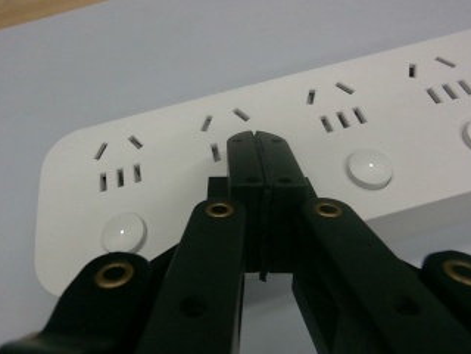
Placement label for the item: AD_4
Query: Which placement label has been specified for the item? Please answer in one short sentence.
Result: The specified placement label is AD_4.
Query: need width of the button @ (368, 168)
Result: 1.5 cm
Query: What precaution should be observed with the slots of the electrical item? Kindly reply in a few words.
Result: Insert nothing but suitable plugs.
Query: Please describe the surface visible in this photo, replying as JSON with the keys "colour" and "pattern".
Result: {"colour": "pale bluish grey", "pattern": "plain"}
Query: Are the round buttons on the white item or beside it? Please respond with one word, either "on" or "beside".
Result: On
